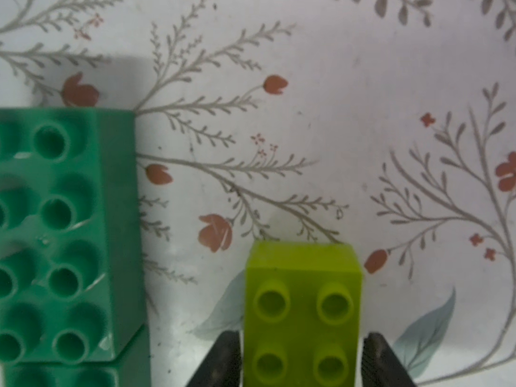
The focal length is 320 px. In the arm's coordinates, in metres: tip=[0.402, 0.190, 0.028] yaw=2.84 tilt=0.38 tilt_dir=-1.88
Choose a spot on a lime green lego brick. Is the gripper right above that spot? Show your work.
Lime green lego brick: pixel (302, 283)
Going straight down, the gripper lands at: (303, 353)
Error right in the image ~ 0.000 m
Error up in the image ~ 0.025 m
Image right, in the arm's axes = (cos(yaw), sin(yaw)) = (cos(2.84), sin(2.84)) = (-0.955, 0.297)
Image up, in the arm's axes = (-sin(yaw), cos(yaw)) = (-0.297, -0.955)
Move = error right * image right + error up * image up = 0.000 * (-0.955, 0.297) + 0.025 * (-0.297, -0.955) = (-0.007, -0.024) m
New position = tip + move = (0.402, 0.190) + (-0.007, -0.024) = (0.395, 0.166) m
Length of the move = sqrt((-0.007)**2 + (-0.024)**2) = 0.025 m
Lined up (within 0.02 m)? 0.025 >= 0.02, so no
